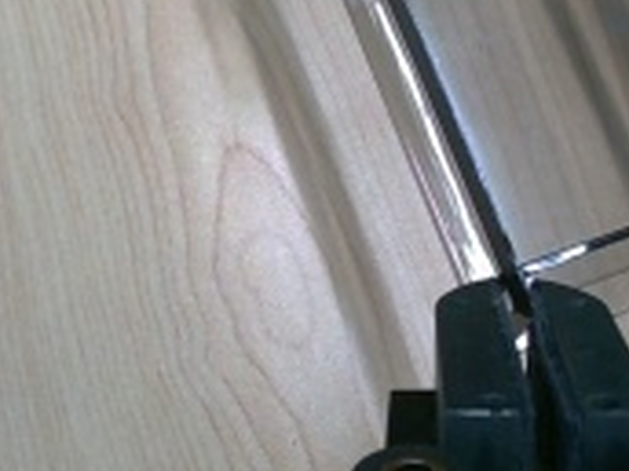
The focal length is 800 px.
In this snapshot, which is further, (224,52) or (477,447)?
(224,52)

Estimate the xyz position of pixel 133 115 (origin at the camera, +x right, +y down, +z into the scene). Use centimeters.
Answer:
(-3.6, -2.5, 17.5)

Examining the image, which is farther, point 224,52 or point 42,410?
point 224,52

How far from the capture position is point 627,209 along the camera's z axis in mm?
167

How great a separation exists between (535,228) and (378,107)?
0.141 ft

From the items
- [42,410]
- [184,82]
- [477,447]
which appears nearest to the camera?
[477,447]

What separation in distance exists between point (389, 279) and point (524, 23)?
7.0cm

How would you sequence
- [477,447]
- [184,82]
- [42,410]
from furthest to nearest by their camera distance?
[184,82], [42,410], [477,447]

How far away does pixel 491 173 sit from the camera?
0.171 m

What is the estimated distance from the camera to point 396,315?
0.160m

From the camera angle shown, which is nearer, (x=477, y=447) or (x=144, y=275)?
(x=477, y=447)

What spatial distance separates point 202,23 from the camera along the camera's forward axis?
0.182 meters

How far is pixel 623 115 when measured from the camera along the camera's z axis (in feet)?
0.575

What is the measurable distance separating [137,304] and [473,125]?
0.080 meters

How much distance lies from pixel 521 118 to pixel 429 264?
41mm

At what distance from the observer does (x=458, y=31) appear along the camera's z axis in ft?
0.599

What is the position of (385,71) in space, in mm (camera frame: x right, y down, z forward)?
(16, -36, 179)

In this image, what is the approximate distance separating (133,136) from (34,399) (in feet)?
0.183

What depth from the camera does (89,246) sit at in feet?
0.542

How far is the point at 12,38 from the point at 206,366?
82 millimetres

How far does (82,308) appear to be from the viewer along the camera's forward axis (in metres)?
0.161

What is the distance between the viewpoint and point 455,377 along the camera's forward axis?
8.0 cm

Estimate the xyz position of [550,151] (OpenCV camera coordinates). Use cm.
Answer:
(5.2, -1.9, 17.2)
